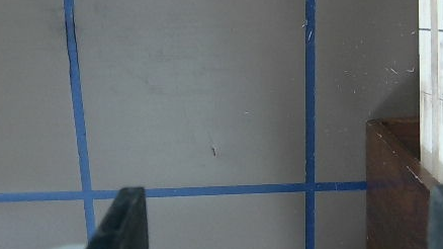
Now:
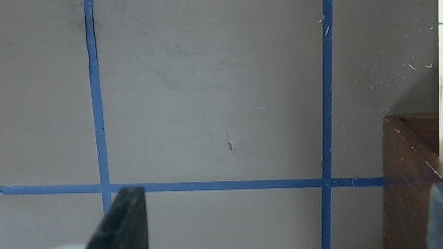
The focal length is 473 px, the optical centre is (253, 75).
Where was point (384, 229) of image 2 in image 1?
[368, 233]
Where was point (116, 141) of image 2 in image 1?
[98, 147]
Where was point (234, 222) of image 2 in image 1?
[217, 227]
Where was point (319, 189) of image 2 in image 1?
[302, 194]
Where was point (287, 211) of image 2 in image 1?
[271, 216]
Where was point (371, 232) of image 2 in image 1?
[355, 236]
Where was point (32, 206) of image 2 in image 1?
[12, 214]
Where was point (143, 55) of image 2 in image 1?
[124, 60]
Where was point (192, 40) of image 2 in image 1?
[175, 45]
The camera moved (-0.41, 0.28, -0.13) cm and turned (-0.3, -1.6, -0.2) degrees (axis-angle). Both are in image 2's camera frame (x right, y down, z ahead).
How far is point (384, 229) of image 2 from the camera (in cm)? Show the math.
Same point in image 1: (368, 233)
Lens distortion: small
Without the rotation = (368, 233) rotated by (0.3, 1.6, 0.2) degrees = (381, 232)
Disparity in x = 381 - 384 = -3 px, too small to triangulate
Estimated depth: about 51.0 cm
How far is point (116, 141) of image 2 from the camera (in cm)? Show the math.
Same point in image 1: (98, 147)
Lens distortion: small
Without the rotation = (98, 147) rotated by (0.3, 1.6, 0.2) degrees = (112, 143)
Disparity in x = 112 - 116 = -4 px, too small to triangulate
Estimated depth: about 50.0 cm
